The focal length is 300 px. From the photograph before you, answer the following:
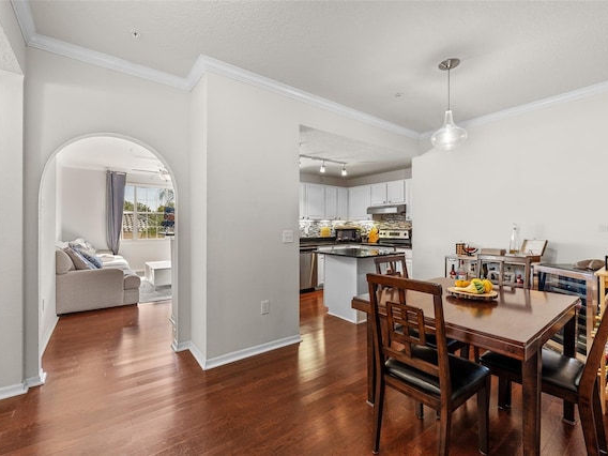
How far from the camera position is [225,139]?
273 cm

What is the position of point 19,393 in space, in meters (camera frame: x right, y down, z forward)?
(-2.10, 1.22, 2.16)

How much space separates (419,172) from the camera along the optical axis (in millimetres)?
4801

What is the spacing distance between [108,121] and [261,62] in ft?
4.72

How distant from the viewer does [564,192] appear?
3.43 m

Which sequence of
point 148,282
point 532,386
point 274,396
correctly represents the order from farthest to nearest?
point 148,282
point 274,396
point 532,386

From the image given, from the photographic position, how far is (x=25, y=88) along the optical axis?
88.3 inches

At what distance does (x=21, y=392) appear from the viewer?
2.17m

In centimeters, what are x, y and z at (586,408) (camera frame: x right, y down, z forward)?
(137, 88, 152)

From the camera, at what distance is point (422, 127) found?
14.8 ft

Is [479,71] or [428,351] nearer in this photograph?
[428,351]

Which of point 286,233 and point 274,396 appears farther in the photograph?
point 286,233

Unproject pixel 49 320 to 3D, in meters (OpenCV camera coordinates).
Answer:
(-2.90, 1.06, 3.35)

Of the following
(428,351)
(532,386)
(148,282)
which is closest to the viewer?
(532,386)

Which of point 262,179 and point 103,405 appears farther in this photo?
point 262,179

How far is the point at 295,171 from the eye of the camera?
323 cm

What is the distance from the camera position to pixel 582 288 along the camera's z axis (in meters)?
2.73

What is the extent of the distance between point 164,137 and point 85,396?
2254 millimetres

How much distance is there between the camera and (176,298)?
298 cm

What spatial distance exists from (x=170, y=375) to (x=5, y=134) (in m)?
2.20

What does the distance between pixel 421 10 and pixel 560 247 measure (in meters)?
3.01

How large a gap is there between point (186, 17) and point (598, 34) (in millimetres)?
3044

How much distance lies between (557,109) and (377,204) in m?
3.37
